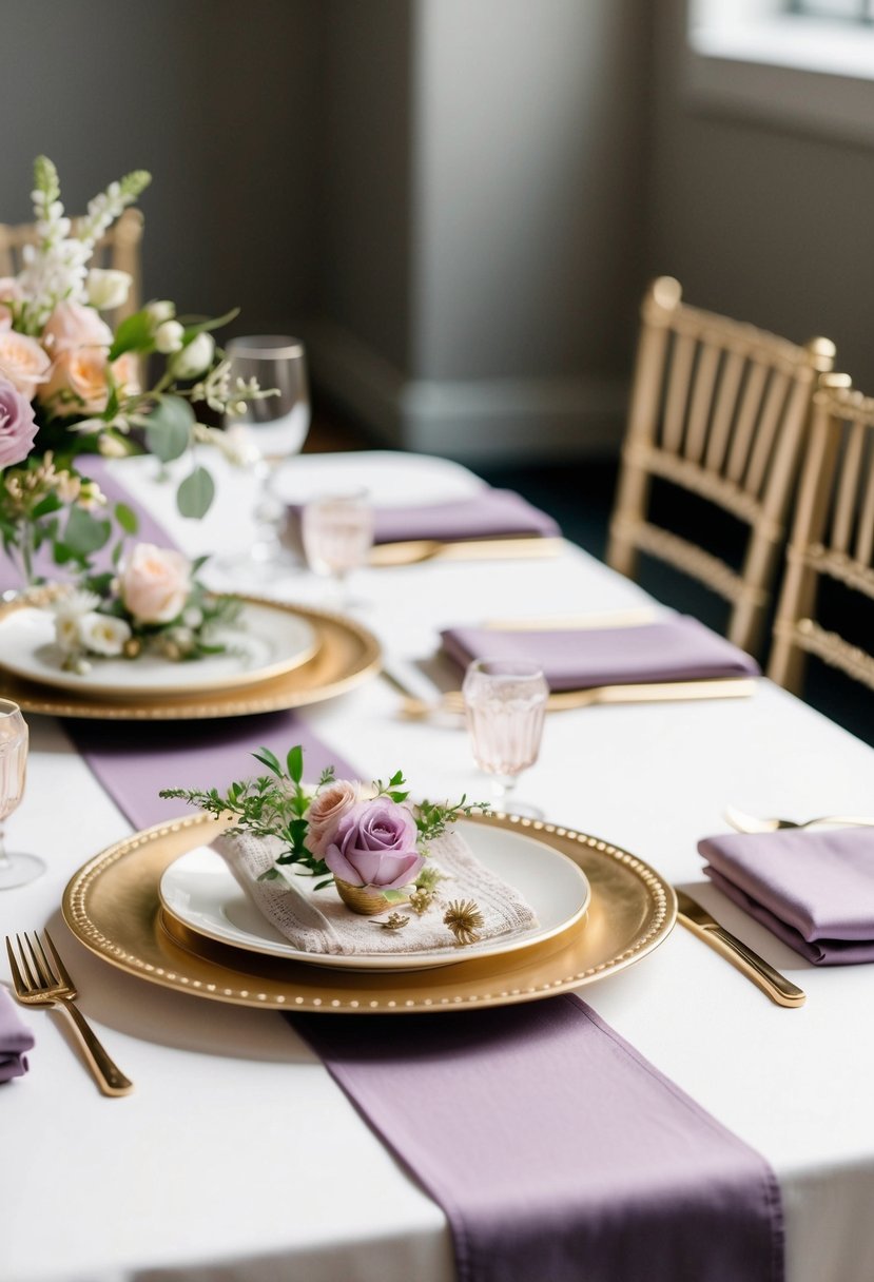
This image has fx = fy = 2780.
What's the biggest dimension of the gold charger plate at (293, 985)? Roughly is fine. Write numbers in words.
Thirty-one centimetres
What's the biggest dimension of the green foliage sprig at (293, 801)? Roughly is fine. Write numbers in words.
Seventeen centimetres
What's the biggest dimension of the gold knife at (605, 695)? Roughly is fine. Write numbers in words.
Twenty-four centimetres
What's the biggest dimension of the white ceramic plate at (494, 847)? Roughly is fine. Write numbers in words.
Twenty-three centimetres
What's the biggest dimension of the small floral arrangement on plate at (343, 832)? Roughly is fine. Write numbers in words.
Seventeen centimetres
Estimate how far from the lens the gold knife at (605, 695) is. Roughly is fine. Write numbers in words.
One hundred ninety-two centimetres
